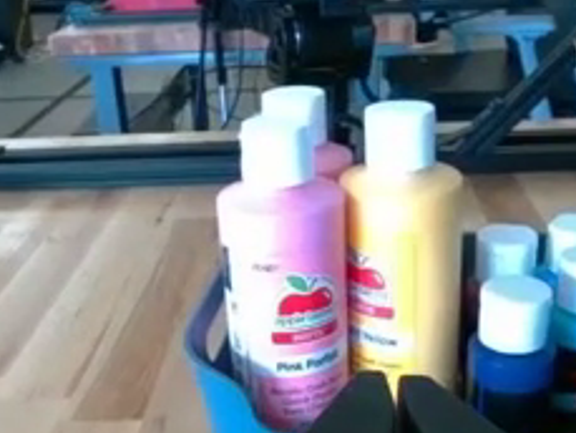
1. Let's figure out how wide the pink bottle at <280, 210> is. Reply in plain English.
Close to 4.7 centimeters.
2. the depth at the yellow bottle at <403, 190>? Reply in plain English.
I'd say 31.4 centimeters.
3. How far are the pink bottle at <280, 210> and the yellow bottle at <403, 190> from each other? Reply in plain English.
approx 5.1 centimeters
